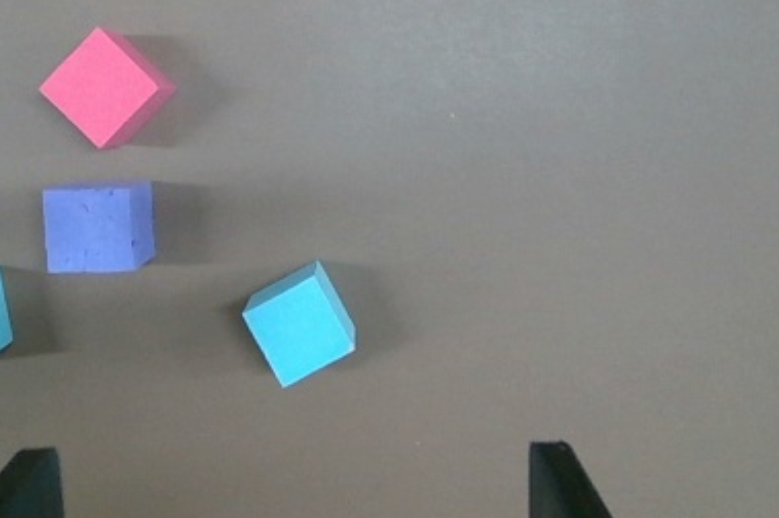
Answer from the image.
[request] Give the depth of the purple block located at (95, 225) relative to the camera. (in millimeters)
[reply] The depth is 551 millimeters.
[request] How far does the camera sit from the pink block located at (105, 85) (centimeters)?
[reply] It's roughly 54.4 centimeters from the lens.
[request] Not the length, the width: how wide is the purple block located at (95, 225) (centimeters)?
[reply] I'd put it at 7.4 centimeters.
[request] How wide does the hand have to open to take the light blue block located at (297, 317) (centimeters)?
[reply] About 6.7 centimeters across.
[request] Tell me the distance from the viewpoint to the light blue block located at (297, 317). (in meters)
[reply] 0.559 meters or so.
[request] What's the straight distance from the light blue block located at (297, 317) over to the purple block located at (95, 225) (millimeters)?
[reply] About 154 millimeters apart.
